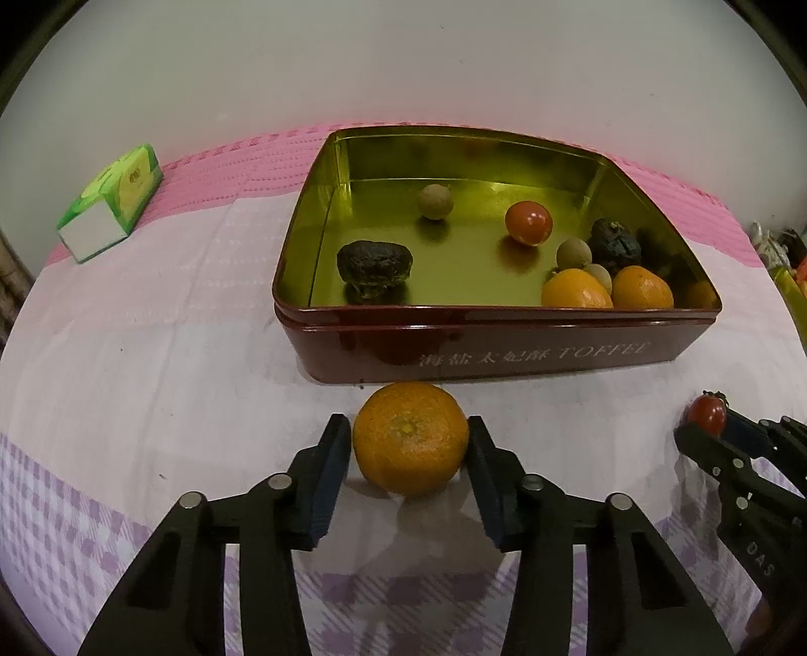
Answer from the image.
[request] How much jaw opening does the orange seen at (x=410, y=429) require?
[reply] 1.5in
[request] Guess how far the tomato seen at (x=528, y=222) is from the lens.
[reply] 6.6in
